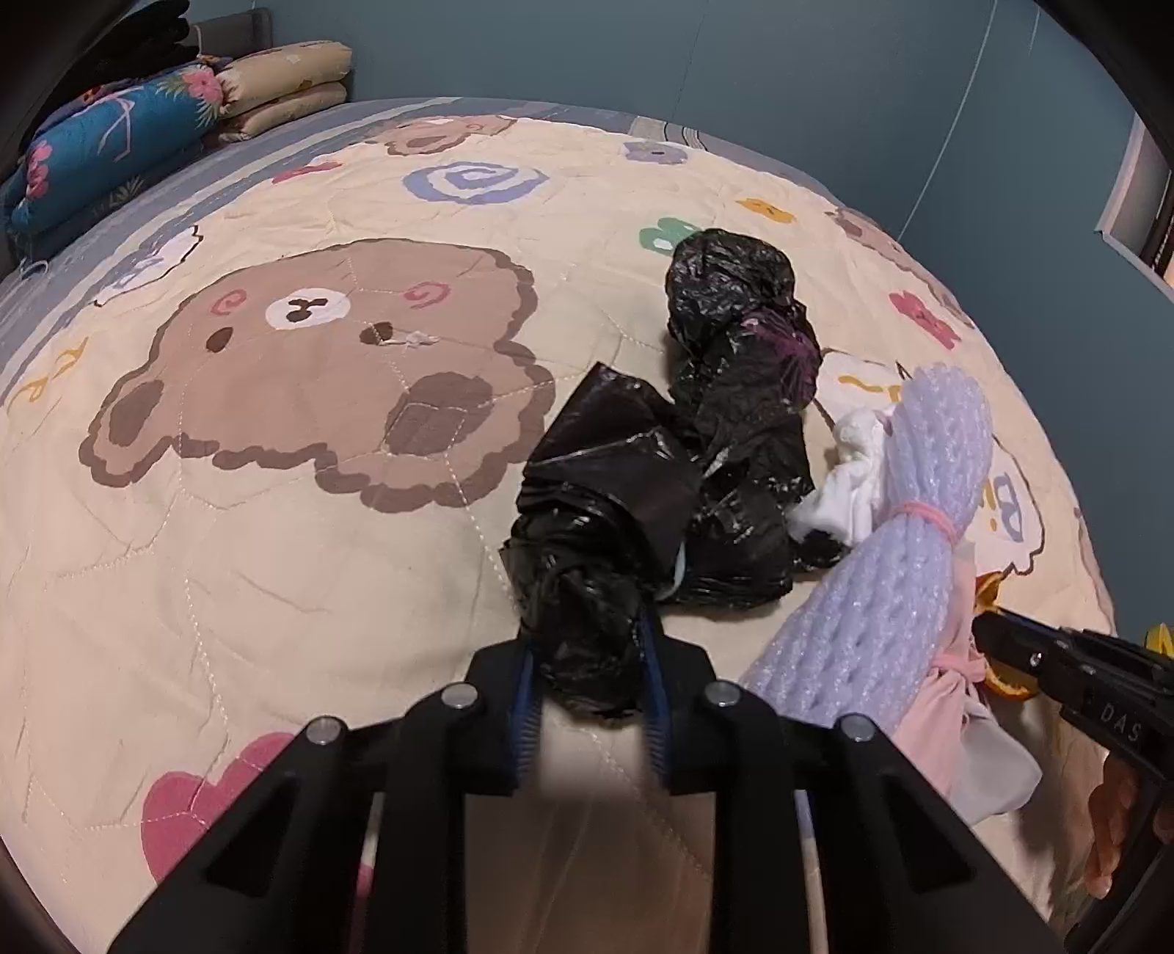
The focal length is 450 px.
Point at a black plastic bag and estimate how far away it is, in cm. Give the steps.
Location: (613, 478)
Endpoints: (552, 688), (641, 380)
Size in pixels = √((641 - 552)² + (688 - 380)²) = 321 px
True size ≈ 7.7 cm
Distance from the camera = focal length × true size / size in pixels = 450 × 7.7 / 321 = 10.8 cm
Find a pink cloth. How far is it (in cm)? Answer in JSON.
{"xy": [927, 733], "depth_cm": 8.6}
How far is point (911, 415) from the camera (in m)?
0.128
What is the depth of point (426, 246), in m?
0.218
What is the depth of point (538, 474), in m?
0.105
